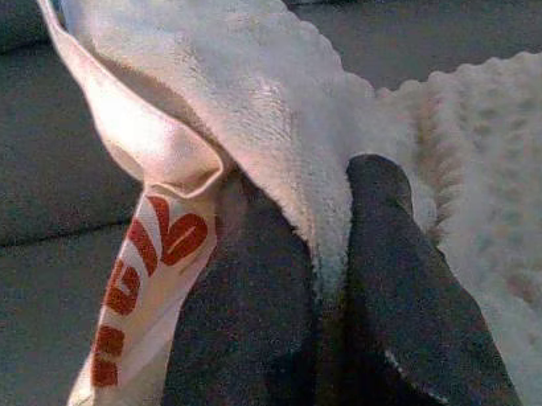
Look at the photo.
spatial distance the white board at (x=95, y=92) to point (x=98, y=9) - not in this picture
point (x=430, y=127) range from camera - 14.6 cm
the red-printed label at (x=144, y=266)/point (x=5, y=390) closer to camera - the red-printed label at (x=144, y=266)
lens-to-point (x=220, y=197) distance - 8.7 cm
